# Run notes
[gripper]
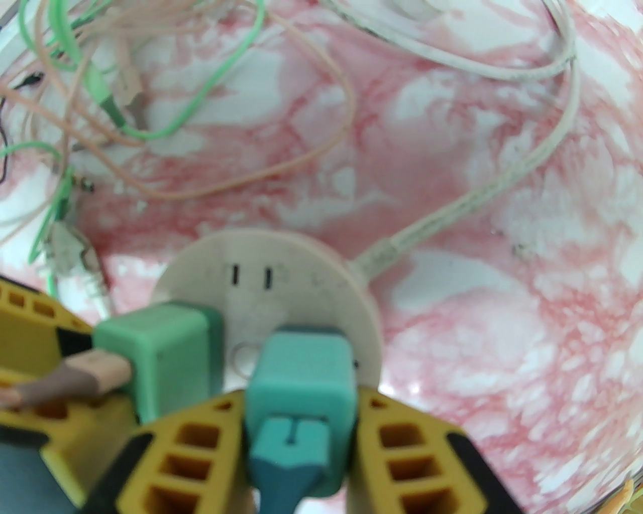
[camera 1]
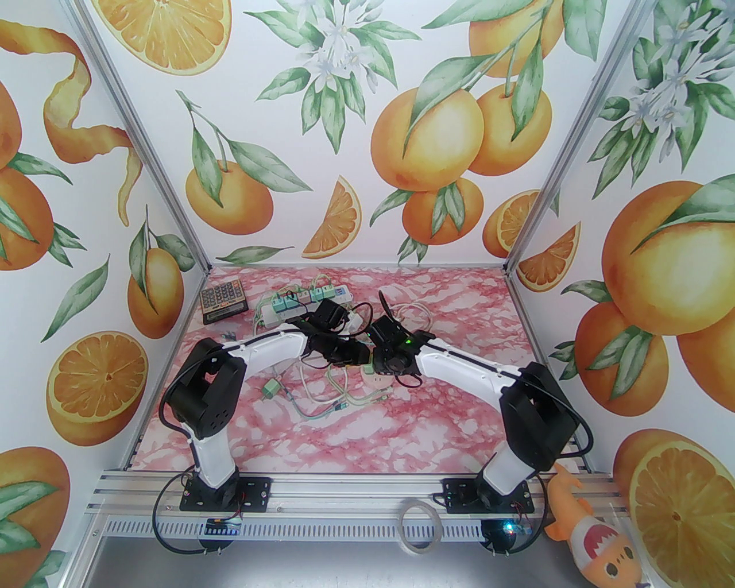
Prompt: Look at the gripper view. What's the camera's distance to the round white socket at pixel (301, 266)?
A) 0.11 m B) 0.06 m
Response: A

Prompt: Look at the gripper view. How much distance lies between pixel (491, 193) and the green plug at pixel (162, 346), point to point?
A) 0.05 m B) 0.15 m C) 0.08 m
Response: B

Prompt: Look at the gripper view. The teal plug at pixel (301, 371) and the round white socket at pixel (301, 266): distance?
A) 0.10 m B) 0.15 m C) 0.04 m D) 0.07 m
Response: C

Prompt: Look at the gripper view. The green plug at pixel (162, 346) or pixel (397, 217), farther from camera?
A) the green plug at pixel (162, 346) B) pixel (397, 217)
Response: B

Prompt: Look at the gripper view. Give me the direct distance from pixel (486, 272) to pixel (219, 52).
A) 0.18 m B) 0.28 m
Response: A

